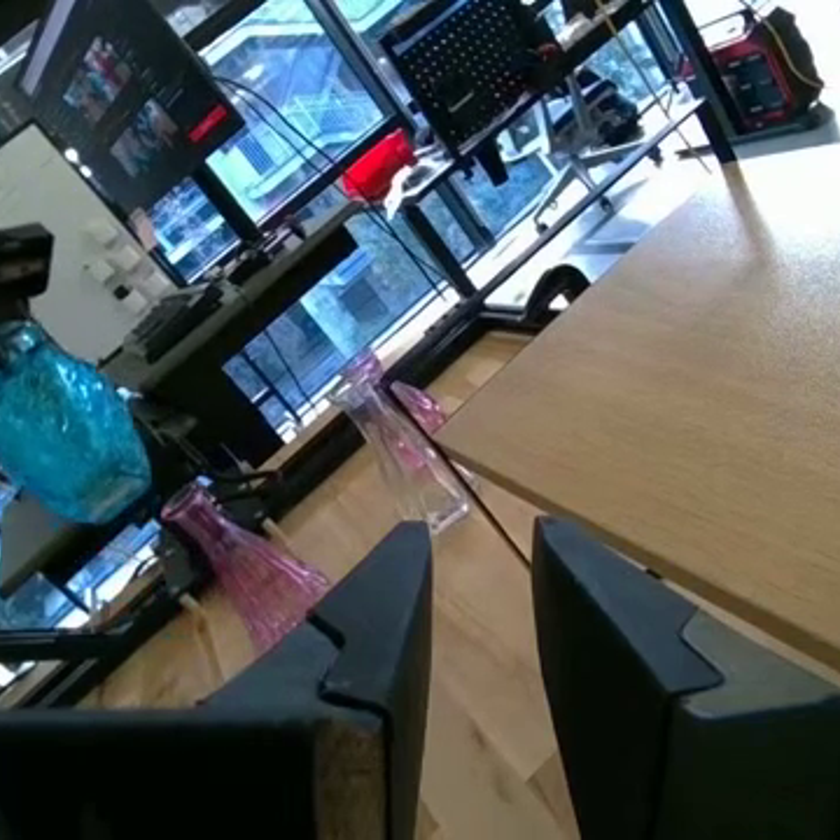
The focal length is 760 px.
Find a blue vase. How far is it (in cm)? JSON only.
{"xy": [50, 411], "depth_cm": 43.1}
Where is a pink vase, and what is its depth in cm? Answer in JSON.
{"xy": [246, 556], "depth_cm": 69.5}
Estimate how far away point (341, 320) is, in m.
3.74
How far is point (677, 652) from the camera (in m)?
0.07
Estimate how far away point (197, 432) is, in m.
1.15
